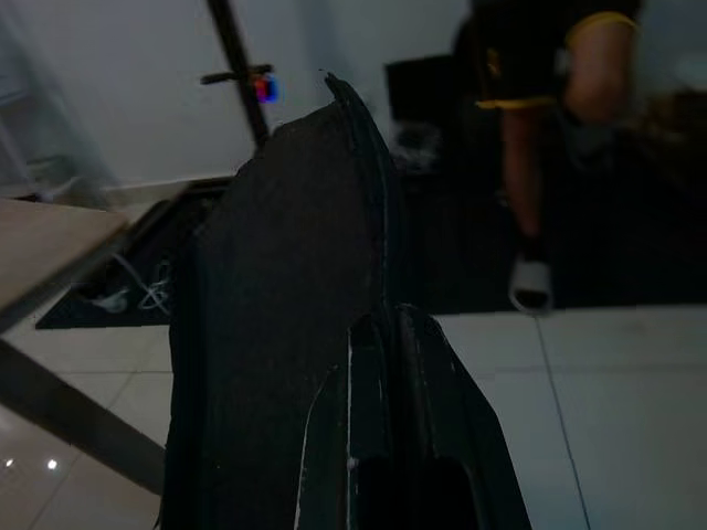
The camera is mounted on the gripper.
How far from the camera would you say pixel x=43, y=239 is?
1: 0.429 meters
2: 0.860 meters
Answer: 1
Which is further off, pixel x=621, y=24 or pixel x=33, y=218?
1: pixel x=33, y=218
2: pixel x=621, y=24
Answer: 2
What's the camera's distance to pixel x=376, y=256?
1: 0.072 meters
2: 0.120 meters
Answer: 2
